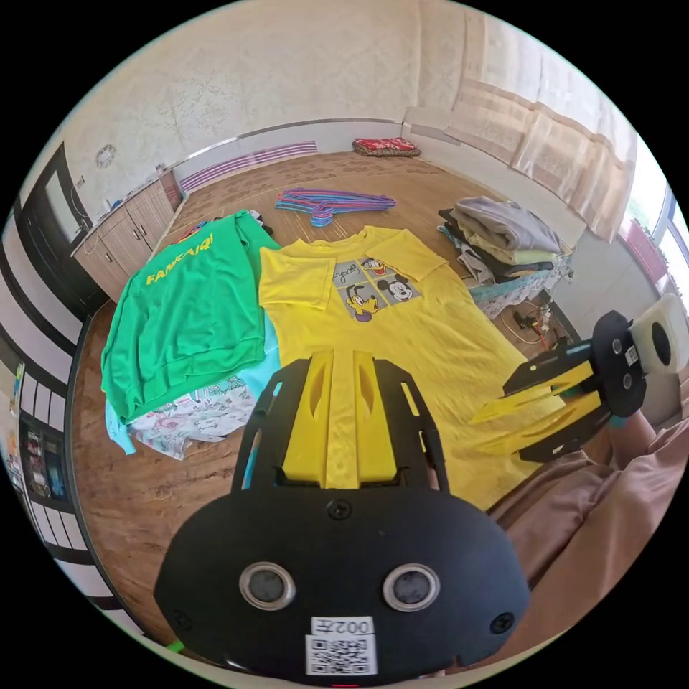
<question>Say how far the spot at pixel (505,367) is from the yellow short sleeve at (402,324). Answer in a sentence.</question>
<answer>Between the spot at pixel (505,367) and the yellow short sleeve at (402,324), the distance is 26.3 cm.</answer>
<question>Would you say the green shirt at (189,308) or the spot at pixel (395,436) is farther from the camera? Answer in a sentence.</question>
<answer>In this photo, of the green shirt at (189,308) and the spot at pixel (395,436), the more distant one is the green shirt at (189,308).</answer>
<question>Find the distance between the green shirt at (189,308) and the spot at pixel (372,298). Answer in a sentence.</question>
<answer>The distance of the green shirt at (189,308) from the spot at pixel (372,298) is about 54.6 cm.</answer>
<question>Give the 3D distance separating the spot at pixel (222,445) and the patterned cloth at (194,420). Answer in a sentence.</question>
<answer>The segment joining the spot at pixel (222,445) and the patterned cloth at (194,420) has a length of 57.0 cm.</answer>
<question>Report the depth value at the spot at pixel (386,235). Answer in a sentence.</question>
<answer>The spot at pixel (386,235) lies at roughly 68.3 cm from the camera.</answer>
